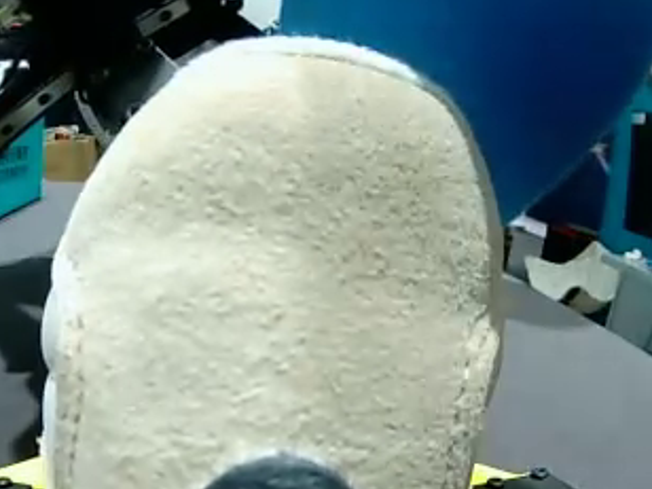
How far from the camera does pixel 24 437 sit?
0.128 m

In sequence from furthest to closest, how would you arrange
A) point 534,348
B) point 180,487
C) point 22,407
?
point 534,348 → point 22,407 → point 180,487

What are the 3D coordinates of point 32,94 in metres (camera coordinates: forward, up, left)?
(0.106, 0.047, 0.084)

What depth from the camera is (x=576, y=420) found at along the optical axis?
0.648ft

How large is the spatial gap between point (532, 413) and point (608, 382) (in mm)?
94

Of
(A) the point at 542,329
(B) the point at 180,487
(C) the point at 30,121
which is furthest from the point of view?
(A) the point at 542,329

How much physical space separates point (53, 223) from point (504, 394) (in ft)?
1.641

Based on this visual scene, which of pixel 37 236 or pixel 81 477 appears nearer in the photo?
pixel 81 477

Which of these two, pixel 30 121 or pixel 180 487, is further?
pixel 30 121

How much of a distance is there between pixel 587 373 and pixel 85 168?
3414 mm

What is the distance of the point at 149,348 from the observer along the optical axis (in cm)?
4.0

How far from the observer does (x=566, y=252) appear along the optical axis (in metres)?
3.086

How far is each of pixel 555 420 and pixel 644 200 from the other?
1.194 metres

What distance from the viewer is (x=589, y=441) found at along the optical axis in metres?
0.179

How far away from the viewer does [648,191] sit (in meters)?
1.026

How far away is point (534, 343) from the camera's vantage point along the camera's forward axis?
0.296m

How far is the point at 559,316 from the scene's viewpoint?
36.9 centimetres

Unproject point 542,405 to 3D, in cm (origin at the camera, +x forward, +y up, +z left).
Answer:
(21.1, -8.2, -12.0)

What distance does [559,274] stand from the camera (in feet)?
6.779

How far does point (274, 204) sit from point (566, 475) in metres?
0.184

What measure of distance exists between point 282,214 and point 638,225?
4.602 feet

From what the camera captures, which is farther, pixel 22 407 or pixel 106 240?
pixel 22 407

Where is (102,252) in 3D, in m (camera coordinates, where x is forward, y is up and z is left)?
(0.043, -0.001, 0.023)
